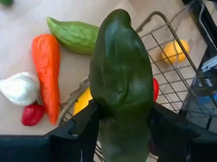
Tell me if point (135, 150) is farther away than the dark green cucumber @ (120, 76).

Yes.

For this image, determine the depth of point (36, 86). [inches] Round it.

8 inches.

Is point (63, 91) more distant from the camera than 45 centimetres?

No.

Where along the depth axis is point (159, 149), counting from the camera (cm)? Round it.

7 centimetres.

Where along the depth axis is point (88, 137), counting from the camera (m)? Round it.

0.07 metres.

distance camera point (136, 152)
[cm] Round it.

11 centimetres.

